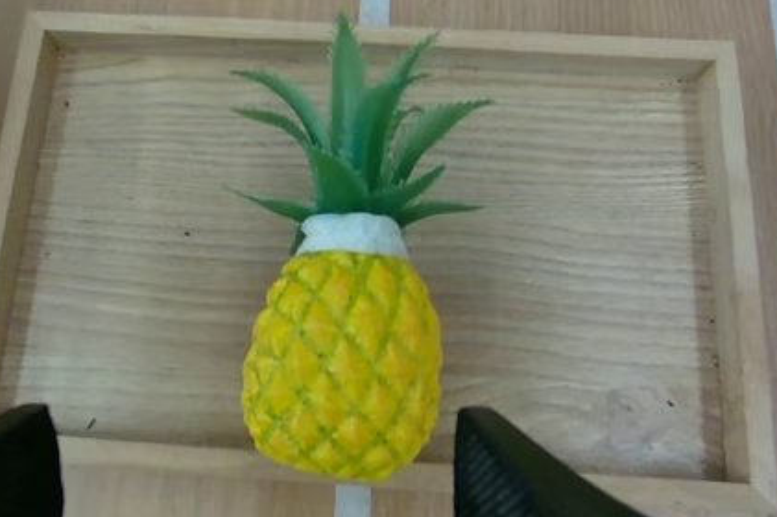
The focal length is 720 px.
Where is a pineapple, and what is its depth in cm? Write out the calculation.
Position in the image: (342, 364)
Edges: (309, 470), (365, 75)
Size in pixels = √((365 - 309)² + (470 - 75)²) = 399 px
True size ≈ 11.3 cm
Distance = focal length · true size / size in pixels = 720 · 11.3 / 399 = 20.4 cm
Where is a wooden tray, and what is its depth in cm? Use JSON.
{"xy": [597, 300], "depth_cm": 24.6}
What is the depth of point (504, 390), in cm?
24.0
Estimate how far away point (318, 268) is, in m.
0.20
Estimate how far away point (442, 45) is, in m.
0.26
